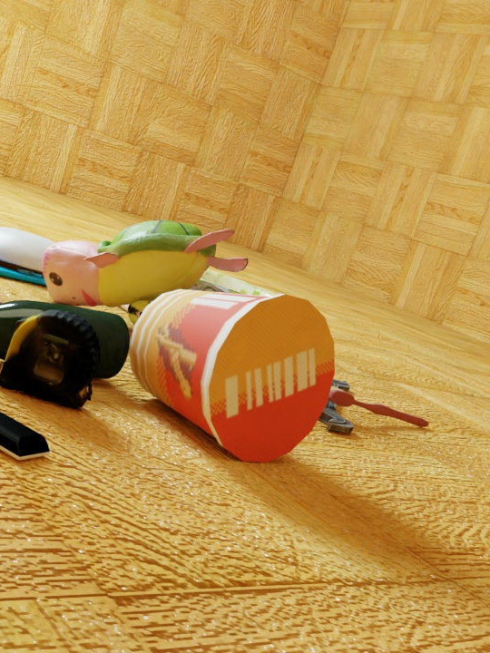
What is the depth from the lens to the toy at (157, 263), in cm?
93.5
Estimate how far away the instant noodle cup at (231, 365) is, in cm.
64.9
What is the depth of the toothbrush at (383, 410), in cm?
89.6
